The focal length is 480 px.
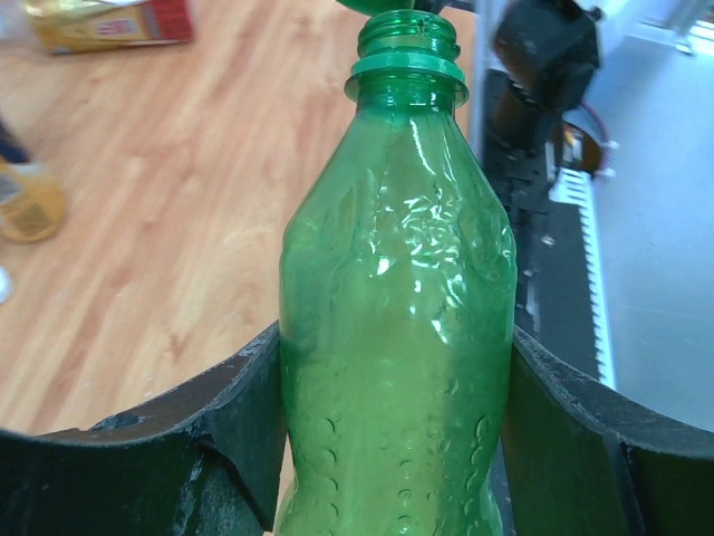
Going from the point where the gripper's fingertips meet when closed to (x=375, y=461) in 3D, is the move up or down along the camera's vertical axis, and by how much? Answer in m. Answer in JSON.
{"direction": "down", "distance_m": 0.021}

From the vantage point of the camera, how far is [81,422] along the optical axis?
32.8 centimetres

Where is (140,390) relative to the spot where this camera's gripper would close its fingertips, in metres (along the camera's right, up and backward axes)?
(-0.160, -0.065, -0.193)

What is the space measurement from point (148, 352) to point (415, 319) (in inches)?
12.09

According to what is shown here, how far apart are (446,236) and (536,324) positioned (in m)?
0.32

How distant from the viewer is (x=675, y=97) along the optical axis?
574 millimetres

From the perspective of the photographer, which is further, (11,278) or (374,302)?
(11,278)

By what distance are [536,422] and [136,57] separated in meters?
0.54

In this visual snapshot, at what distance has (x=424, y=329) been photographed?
0.319 feet

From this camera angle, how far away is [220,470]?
0.08 m

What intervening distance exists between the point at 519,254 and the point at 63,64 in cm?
47.2

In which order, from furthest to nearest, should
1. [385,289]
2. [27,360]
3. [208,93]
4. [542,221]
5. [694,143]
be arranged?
1. [694,143]
2. [208,93]
3. [542,221]
4. [27,360]
5. [385,289]

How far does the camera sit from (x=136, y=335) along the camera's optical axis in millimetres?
361

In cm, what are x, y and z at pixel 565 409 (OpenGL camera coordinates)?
(3.7, -2.5, -8.3)

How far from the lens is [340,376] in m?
0.10

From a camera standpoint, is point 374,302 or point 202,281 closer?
point 374,302

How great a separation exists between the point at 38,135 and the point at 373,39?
0.44 m

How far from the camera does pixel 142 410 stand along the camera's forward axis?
0.274 ft

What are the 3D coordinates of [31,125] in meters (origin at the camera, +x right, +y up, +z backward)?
(-0.284, 0.125, -0.449)

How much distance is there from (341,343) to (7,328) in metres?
0.35

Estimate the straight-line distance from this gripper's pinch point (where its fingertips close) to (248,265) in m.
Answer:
0.27

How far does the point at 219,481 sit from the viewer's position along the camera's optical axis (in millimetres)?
80

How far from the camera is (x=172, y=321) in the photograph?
36.9 cm

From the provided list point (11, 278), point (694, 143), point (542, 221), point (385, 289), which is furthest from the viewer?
point (694, 143)

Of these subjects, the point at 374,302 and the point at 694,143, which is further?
the point at 694,143

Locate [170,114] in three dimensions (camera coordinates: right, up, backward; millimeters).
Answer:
(-175, 145, -473)

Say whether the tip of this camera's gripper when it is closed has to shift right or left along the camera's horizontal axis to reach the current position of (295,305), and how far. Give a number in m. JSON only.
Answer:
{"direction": "left", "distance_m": 0.026}
